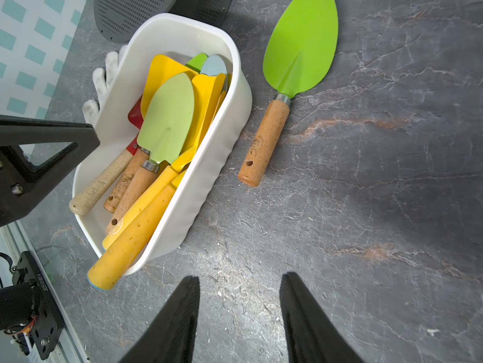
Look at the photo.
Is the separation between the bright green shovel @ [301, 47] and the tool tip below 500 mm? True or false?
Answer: true
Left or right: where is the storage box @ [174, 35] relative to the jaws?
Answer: left
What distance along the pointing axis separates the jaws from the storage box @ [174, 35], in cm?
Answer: approx. 20.6 cm
